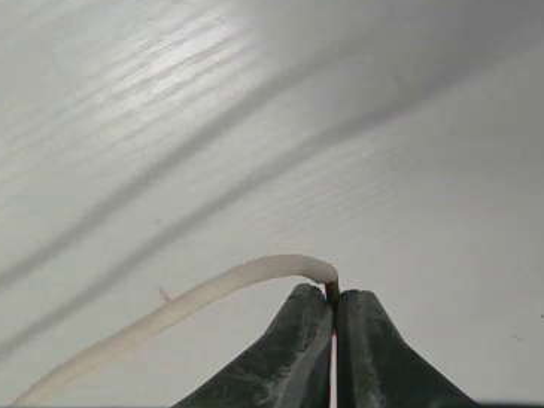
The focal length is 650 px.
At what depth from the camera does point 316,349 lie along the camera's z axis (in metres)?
0.10

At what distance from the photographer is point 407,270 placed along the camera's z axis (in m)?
0.21

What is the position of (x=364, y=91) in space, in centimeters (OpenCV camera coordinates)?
(2.5, -3.0, 16.9)

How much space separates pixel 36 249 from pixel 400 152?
0.12 meters

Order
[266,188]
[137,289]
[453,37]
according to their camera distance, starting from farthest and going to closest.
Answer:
[137,289], [266,188], [453,37]

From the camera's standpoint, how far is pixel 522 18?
0.15m

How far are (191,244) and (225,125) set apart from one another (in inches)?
1.84

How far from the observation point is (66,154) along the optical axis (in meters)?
0.19

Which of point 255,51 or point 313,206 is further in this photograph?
point 313,206

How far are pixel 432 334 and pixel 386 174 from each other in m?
0.08

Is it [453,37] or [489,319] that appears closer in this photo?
[453,37]

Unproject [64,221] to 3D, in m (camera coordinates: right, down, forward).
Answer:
(-0.062, 0.005, 0.203)

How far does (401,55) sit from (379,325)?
0.258ft

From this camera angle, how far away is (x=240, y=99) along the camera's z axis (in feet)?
0.56

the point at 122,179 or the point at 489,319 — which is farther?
the point at 489,319

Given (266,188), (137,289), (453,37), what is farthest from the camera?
(137,289)

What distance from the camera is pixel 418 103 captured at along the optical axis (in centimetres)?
17.0

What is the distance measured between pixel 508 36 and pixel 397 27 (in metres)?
0.03

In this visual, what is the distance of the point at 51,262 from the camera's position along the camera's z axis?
0.704 feet

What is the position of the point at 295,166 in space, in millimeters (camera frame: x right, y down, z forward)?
(7, -11, 186)

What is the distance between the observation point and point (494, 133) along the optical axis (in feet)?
0.57

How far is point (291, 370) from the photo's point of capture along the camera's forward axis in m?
0.09

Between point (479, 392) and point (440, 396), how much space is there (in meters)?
0.19
